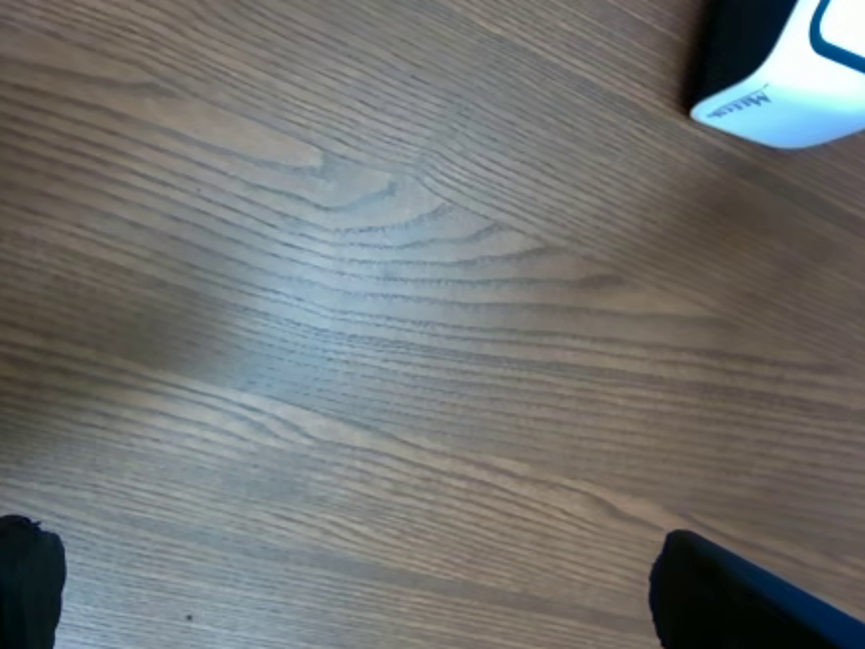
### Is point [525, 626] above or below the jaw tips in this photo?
Below.

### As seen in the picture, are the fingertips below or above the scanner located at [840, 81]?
Below.

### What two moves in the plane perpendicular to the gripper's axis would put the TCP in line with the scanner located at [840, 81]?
24.0 centimeters to the right; 4.5 centimeters up.

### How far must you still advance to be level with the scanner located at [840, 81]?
About 26.2 centimeters.

